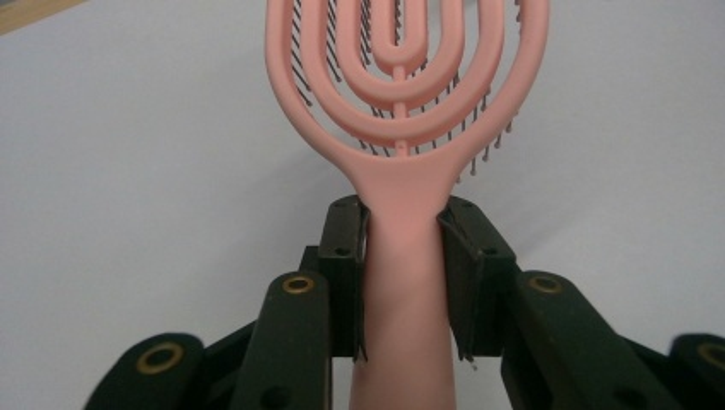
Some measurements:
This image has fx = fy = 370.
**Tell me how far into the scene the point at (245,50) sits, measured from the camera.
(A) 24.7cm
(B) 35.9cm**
A

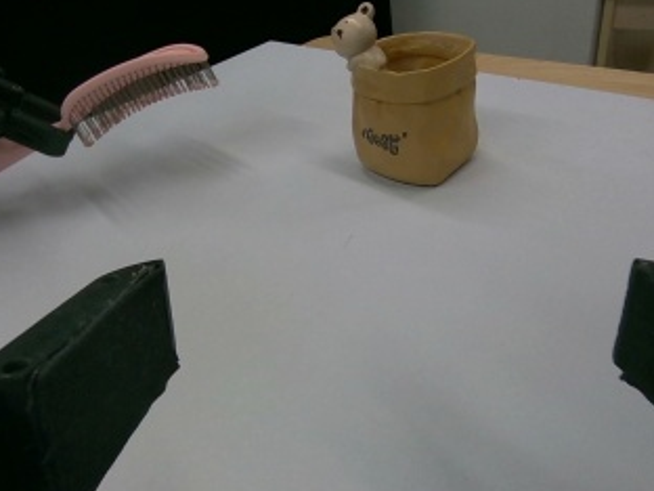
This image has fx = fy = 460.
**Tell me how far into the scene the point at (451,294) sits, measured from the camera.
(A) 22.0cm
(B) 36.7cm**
A

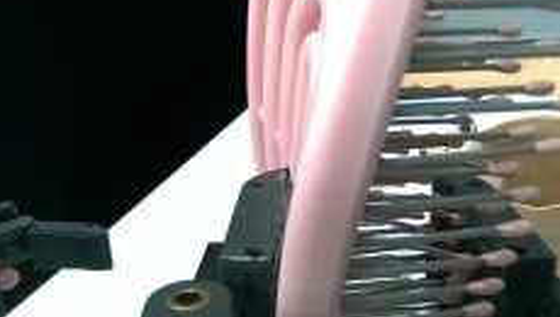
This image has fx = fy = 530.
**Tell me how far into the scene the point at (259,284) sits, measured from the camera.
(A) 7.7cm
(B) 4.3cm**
A

